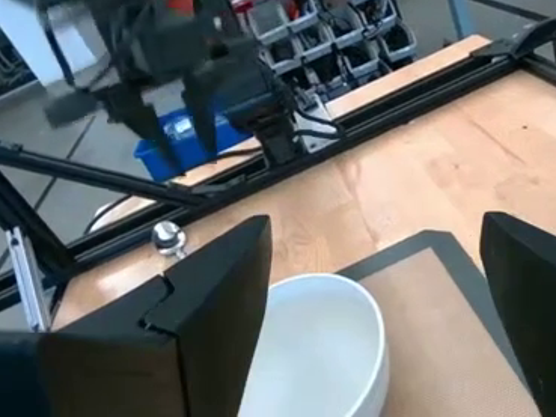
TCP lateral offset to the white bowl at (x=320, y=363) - left: 0.017 m
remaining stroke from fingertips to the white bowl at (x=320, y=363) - 0.224 m
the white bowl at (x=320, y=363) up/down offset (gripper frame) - down: 0.257 m
